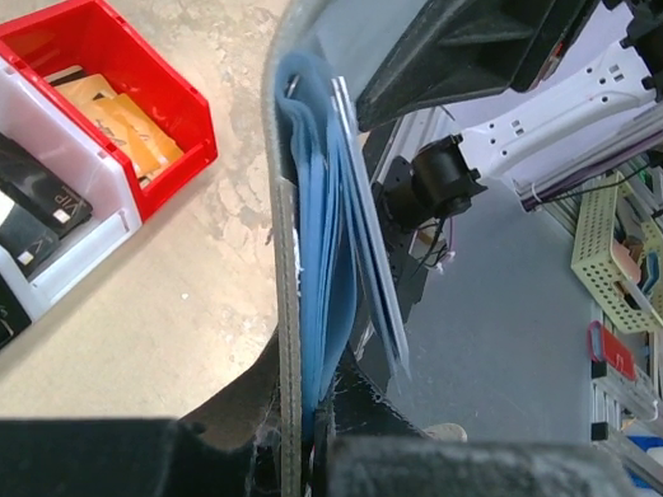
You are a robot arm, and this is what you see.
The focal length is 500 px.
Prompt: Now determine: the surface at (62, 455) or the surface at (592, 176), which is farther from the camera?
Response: the surface at (592, 176)

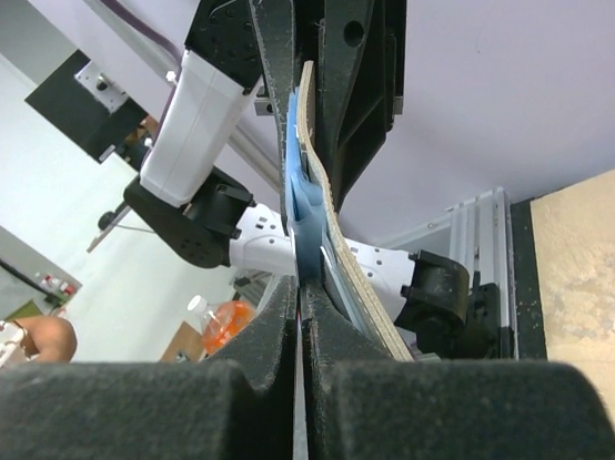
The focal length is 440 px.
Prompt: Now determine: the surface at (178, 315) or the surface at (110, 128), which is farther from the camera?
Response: the surface at (178, 315)

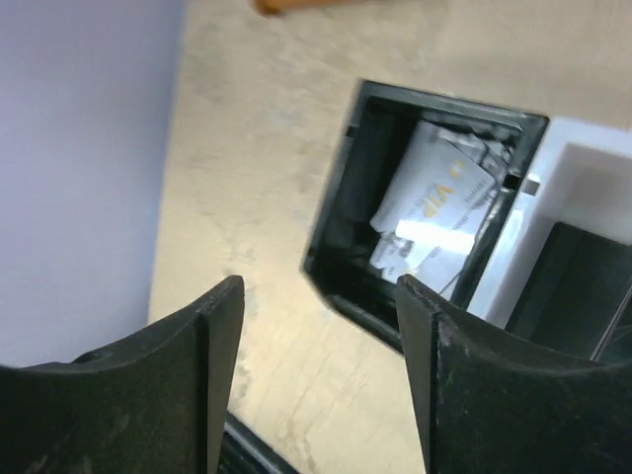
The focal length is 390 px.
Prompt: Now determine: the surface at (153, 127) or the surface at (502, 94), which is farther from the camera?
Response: the surface at (153, 127)

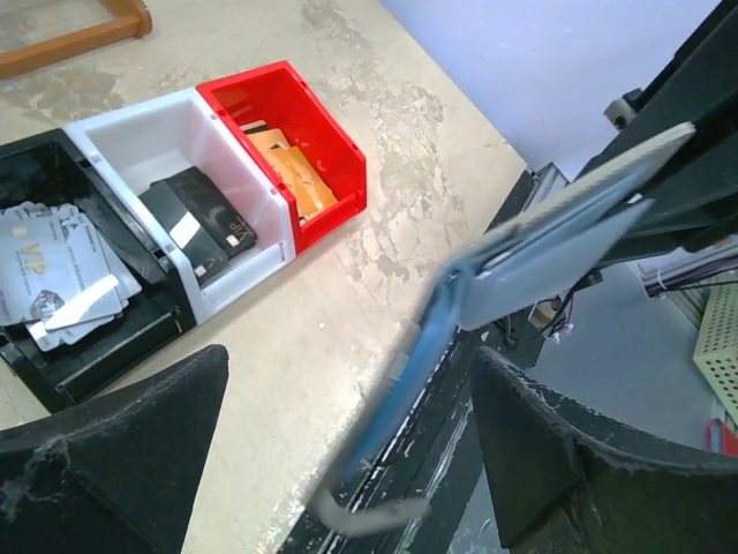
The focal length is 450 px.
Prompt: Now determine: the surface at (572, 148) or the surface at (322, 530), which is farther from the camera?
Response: the surface at (572, 148)

